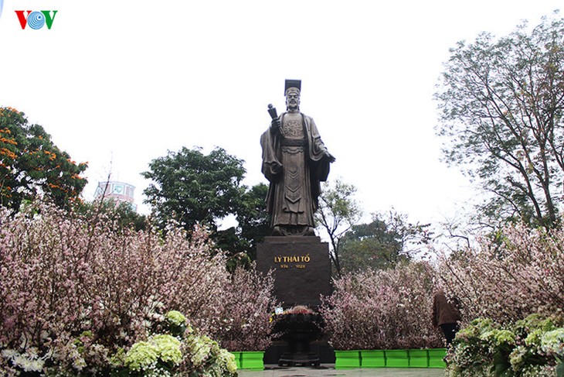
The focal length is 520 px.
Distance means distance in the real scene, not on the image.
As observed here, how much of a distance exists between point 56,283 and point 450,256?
14.6 feet

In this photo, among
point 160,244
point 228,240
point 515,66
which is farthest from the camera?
point 228,240

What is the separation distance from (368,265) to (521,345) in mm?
25426

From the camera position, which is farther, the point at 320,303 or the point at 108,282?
the point at 320,303

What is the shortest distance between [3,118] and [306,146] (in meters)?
15.5

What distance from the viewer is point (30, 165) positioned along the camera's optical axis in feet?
66.2

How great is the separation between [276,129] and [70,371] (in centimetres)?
822

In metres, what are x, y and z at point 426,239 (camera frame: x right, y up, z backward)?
(3.83, -1.35, -13.66)

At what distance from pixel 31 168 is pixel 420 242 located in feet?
49.6

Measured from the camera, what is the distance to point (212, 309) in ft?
16.1

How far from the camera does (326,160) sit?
36.0ft

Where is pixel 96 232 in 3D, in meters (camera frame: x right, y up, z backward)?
(-1.38, -0.33, -3.82)

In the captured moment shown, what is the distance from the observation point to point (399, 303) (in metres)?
8.34

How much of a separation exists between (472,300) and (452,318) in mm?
1973

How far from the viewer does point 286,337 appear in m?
8.97

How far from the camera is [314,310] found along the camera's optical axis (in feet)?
31.8

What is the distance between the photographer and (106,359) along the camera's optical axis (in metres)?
3.29

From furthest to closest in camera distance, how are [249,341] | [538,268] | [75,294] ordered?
1. [249,341]
2. [538,268]
3. [75,294]

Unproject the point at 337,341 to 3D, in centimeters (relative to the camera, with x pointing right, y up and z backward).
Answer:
(92, -256, -864)

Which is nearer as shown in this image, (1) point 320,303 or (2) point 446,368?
(2) point 446,368

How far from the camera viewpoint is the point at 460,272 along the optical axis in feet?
17.5

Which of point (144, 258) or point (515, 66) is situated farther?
point (515, 66)

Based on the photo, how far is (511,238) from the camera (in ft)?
15.5
